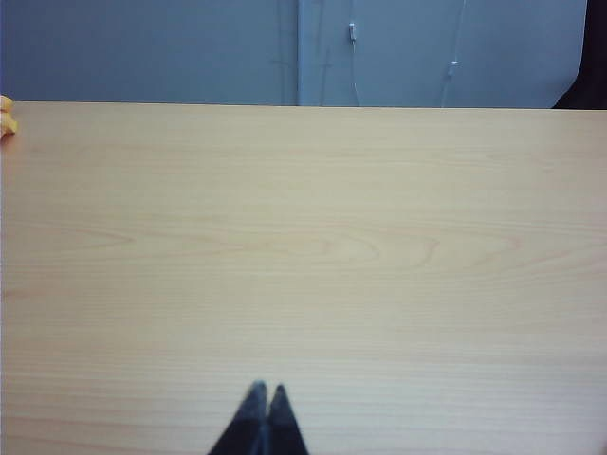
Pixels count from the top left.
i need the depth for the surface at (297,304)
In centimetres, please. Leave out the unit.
32.5

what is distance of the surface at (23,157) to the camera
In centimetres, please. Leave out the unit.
54.9

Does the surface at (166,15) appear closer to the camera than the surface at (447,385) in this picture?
No.

